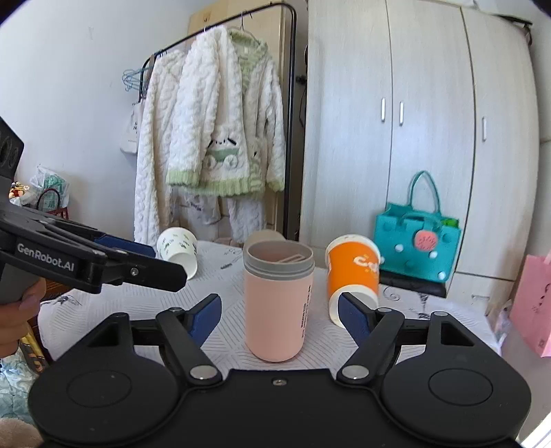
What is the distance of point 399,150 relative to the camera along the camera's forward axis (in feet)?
2.826

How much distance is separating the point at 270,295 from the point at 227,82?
0.789 m

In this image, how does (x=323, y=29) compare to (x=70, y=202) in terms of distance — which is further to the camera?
(x=70, y=202)

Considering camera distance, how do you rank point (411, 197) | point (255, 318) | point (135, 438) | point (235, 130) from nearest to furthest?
point (135, 438)
point (255, 318)
point (235, 130)
point (411, 197)

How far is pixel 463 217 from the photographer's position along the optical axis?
0.818 m

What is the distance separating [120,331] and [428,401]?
0.089 meters

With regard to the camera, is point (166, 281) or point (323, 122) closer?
point (166, 281)

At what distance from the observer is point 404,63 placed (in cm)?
74.0

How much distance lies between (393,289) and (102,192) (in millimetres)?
1457

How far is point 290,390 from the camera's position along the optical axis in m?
0.051

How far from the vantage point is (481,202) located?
769 millimetres

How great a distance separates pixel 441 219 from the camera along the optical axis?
0.780 metres

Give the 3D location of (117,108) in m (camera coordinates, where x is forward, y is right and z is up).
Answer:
(1.107, -0.909, 0.750)

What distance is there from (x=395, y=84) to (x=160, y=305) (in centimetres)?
104.1

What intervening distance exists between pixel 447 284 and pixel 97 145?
1.851 m

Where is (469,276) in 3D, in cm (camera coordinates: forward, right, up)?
(85.8, 81.2, -15.5)

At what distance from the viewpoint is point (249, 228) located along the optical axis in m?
1.179

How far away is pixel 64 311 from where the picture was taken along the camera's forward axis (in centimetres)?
25.7

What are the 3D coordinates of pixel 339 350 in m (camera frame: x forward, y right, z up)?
(0.258, 0.068, -0.121)

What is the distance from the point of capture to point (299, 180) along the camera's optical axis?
3.712 feet

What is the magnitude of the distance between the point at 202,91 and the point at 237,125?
0.555 feet

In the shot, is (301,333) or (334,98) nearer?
(301,333)

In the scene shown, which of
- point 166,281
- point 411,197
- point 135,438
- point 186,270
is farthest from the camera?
point 411,197
